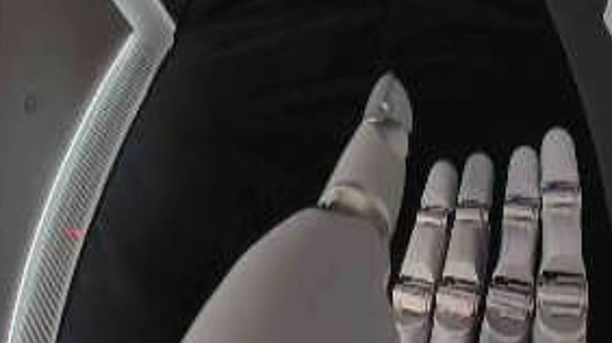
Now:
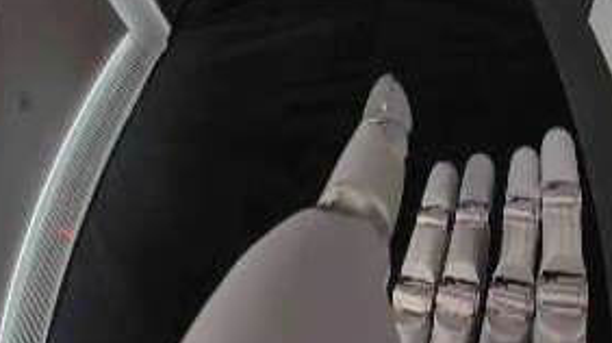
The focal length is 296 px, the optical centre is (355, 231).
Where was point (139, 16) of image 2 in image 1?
[144, 15]
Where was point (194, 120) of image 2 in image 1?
[199, 120]
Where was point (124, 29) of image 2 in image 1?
[129, 29]
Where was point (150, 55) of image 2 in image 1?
[156, 54]
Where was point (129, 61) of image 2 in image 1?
[134, 61]
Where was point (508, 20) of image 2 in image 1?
[517, 15]
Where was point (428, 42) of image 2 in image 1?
[435, 38]
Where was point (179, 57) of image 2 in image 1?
[183, 56]
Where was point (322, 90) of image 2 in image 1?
[327, 88]
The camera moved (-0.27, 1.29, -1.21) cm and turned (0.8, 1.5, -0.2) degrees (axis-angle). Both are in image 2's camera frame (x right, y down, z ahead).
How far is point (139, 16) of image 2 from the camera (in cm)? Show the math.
In image 1: (144, 15)
Lens distortion: too large to triangulate
Depth by eye ≈ 128.8 cm
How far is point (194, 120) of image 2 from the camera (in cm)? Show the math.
In image 1: (199, 120)
Lens distortion: too large to triangulate
Depth by eye ≈ 105.8 cm
